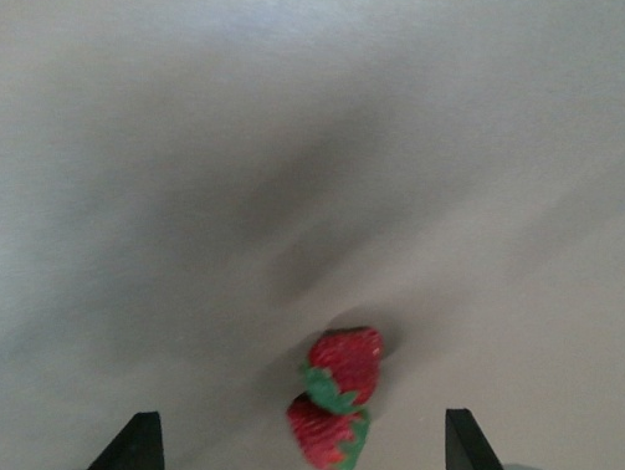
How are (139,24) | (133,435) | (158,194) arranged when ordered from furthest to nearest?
(158,194)
(139,24)
(133,435)

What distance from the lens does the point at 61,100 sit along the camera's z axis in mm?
168

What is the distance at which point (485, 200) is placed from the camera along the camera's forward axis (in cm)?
19.4

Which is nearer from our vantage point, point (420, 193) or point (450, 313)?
point (420, 193)

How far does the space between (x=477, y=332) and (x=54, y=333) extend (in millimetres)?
183

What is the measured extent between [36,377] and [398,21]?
0.664ft

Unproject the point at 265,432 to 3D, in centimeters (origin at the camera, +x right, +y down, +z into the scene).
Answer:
(-2.2, 9.4, 22.8)

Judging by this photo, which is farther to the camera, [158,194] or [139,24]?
[158,194]

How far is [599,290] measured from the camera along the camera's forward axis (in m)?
0.21

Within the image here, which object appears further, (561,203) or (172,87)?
(561,203)

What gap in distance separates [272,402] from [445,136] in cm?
14.0

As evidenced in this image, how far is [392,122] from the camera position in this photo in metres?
0.18

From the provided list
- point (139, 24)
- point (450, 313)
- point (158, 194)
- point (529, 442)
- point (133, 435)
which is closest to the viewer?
point (133, 435)

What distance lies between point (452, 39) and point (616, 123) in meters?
0.08

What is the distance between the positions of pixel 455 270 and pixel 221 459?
143mm

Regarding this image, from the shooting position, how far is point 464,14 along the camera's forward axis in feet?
0.55

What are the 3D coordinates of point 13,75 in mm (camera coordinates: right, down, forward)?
(-99, -53, 164)

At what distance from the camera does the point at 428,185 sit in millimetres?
190

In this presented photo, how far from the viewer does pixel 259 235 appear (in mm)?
192

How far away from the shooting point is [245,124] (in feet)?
0.58

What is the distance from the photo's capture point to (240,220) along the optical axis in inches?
7.43

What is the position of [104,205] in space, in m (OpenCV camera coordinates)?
(-0.077, -0.011, 0.182)

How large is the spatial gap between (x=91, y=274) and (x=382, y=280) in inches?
4.60
